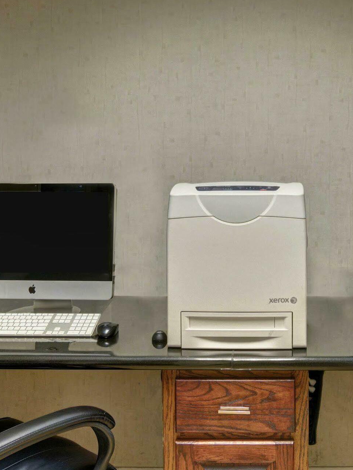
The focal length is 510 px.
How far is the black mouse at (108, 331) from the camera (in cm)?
160.8
